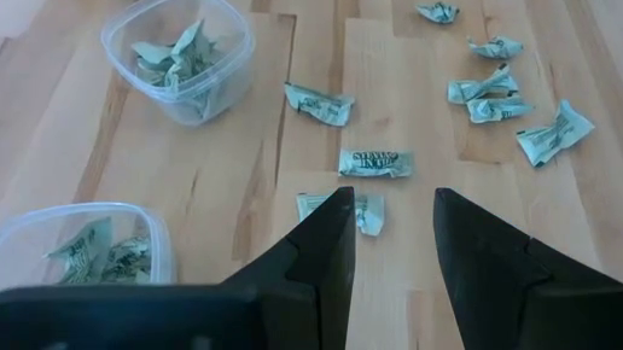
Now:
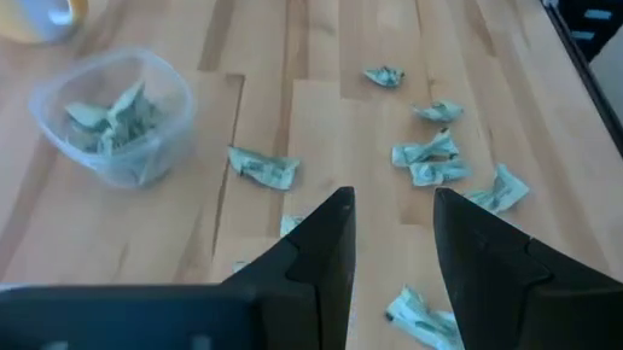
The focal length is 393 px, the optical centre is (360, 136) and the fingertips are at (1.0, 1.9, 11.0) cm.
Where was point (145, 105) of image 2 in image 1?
[204, 43]
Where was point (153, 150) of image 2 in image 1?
[215, 86]
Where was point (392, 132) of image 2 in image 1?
[448, 69]
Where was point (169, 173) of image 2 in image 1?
[231, 108]
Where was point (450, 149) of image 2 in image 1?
[510, 85]
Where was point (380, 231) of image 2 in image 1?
[438, 167]
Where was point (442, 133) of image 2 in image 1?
[500, 70]
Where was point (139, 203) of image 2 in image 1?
[205, 136]
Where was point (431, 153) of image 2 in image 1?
[489, 90]
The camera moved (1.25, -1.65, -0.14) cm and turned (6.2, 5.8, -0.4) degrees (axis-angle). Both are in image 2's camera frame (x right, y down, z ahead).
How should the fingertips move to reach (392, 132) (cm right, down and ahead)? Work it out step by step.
Match in image 1: (448, 69)
Lens distortion: small
Without the rotation = (448, 69) rotated by (-6.2, -5.8, 0.4) degrees = (406, 113)
Parallax in y = 113 - 132 = -19 px
Pixels from centre = 113 - 136 = -23 px
Depth = (focal length · move down - pixels from centre · move ahead) / parallax = (393 · (-1.65) - (-23) · (-0.14)) / (-19) = (-648.45 - 3.22) / (-19) = -651.67 / (-19) = 34.3 cm
Right of the camera = (x - centre x) · depth / focal length = (392 - 360) · 34.3 / 393 = 2.8 cm
Down from the camera = (y - centre y) · depth / focal length = (132 - 136) · 34.3 / 393 = -0.3 cm
From the fingertips = (right, down, depth) - fingertips = (2.8, -0.3, 34.3) - (1.0, 1.9, 11.0) = (1.8, -2.2, 23.3) cm
Between the fingers? no
